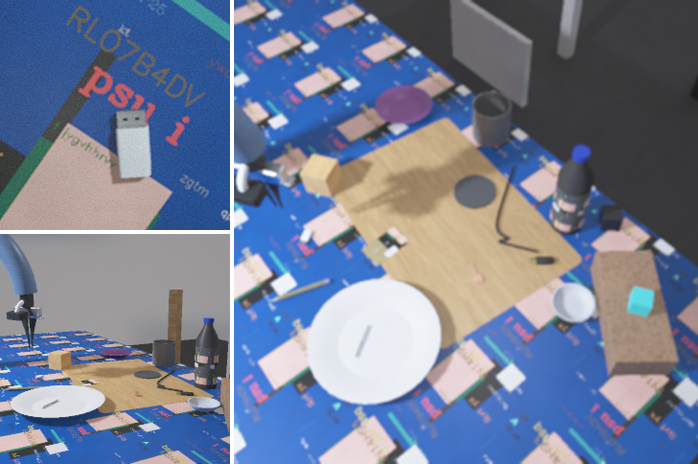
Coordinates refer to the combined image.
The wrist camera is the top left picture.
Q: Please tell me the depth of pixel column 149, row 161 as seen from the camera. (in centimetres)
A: Approx. 20.7cm.
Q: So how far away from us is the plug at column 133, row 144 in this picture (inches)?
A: Approx. 8.1in.
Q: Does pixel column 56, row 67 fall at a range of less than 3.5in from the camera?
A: No.
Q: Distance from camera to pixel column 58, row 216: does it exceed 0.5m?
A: No.
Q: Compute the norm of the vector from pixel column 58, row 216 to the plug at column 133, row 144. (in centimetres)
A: Approx. 5.8cm.
